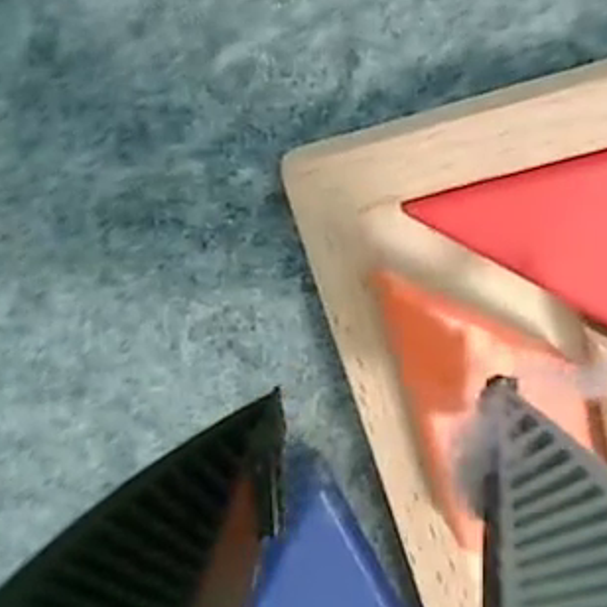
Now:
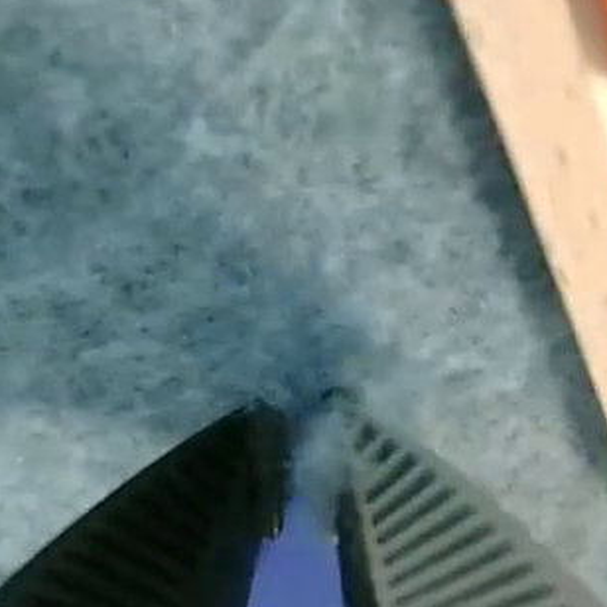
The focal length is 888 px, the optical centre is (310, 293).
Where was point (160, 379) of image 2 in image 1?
hidden
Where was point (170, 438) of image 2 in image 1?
out of view
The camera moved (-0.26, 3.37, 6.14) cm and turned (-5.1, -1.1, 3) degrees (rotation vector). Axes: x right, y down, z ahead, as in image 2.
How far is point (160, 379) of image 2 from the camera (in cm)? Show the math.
Same point in image 1: hidden, so can't triangulate
Depth ~ 11.6 cm
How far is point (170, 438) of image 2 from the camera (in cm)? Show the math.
Same point in image 1: out of view, so can't triangulate
Depth ~ 12.1 cm
